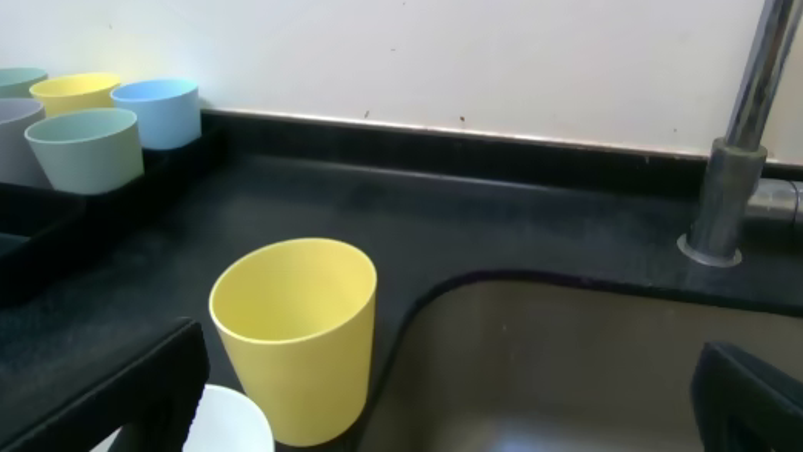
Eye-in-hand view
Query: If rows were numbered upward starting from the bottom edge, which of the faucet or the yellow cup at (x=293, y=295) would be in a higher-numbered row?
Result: the faucet
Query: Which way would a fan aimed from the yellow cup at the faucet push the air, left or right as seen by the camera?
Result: right
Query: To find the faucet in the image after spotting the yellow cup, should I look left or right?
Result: right
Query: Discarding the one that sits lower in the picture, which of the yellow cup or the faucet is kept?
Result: the faucet
